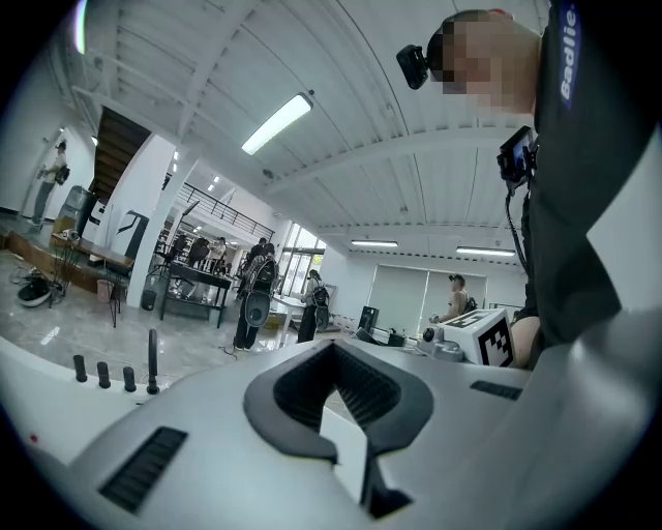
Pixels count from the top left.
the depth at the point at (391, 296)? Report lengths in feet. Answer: 15.5
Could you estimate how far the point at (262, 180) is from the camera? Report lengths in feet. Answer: 9.3
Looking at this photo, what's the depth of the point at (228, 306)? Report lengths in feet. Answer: 8.8
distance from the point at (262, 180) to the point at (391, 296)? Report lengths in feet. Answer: 15.4
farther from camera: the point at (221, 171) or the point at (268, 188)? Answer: point at (268, 188)
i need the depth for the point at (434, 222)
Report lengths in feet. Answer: 8.5
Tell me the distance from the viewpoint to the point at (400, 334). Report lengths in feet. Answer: 14.1
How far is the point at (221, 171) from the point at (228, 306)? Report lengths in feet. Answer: 8.5
